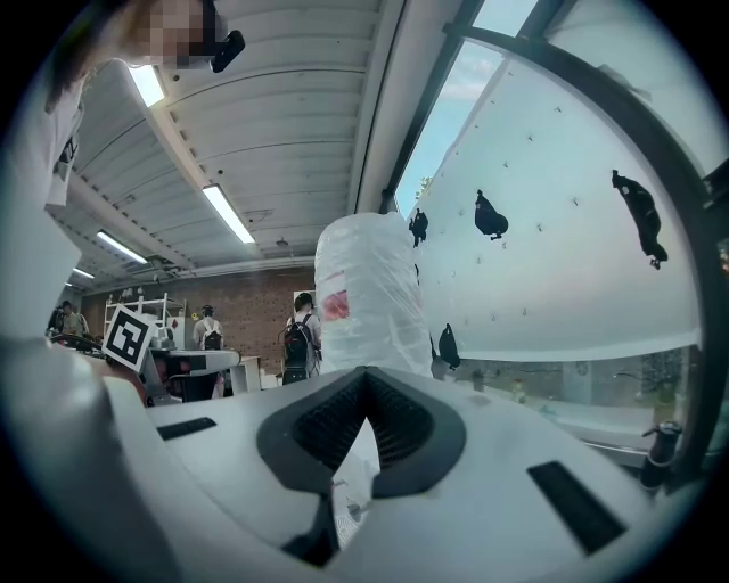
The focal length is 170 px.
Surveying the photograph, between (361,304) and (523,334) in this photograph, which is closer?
(361,304)

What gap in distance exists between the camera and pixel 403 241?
39.8 centimetres

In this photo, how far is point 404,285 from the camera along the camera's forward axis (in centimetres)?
35.9

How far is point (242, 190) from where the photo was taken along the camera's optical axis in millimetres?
1862

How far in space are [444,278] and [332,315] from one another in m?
1.011

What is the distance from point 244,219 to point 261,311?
1936mm

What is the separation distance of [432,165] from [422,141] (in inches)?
12.01

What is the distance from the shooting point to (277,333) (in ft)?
10.841

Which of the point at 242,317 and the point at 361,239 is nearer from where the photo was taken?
the point at 361,239

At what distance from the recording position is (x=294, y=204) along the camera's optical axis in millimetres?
2379

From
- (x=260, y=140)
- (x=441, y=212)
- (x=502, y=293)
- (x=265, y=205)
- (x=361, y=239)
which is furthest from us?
(x=265, y=205)

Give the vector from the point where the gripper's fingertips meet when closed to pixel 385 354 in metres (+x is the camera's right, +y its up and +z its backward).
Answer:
(0.040, -0.073, -0.188)

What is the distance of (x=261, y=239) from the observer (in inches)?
121.59

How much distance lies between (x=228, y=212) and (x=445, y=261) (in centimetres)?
246.9

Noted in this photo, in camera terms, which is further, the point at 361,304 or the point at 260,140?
the point at 260,140

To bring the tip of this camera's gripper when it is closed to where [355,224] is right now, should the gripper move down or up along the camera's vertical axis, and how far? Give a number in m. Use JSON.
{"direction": "up", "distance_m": 0.189}

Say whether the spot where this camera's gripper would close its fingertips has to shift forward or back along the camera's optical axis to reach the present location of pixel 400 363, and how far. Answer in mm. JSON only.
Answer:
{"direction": "forward", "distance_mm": 184}

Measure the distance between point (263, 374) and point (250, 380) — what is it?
1.295ft

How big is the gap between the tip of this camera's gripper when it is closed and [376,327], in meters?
0.205

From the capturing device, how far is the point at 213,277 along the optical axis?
10.678 ft

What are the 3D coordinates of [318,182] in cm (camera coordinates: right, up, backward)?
(-65.7, 137.3, -207.8)

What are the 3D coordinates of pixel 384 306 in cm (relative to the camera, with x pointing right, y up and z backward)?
(3.3, -4.3, -32.2)

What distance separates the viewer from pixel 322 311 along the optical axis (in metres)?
0.382

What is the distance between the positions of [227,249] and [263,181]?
6.999 feet

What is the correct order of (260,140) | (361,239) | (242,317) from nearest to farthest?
(361,239) < (260,140) < (242,317)

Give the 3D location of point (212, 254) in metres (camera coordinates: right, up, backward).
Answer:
(-3.461, 0.669, -3.050)

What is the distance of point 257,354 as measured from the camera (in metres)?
3.086
